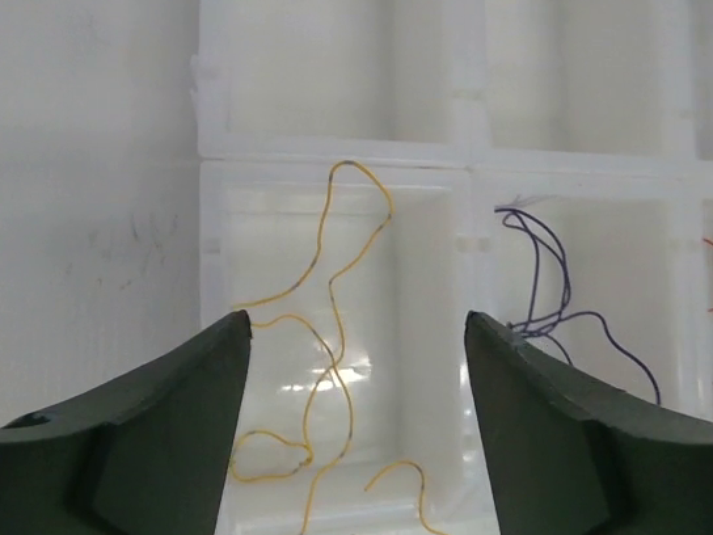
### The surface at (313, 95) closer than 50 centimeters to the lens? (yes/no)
Yes

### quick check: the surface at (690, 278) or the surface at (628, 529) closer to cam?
The surface at (628, 529)

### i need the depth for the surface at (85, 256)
26.8 centimeters

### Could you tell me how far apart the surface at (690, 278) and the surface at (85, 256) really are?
31.4 centimeters

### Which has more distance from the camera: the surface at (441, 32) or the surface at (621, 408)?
The surface at (441, 32)

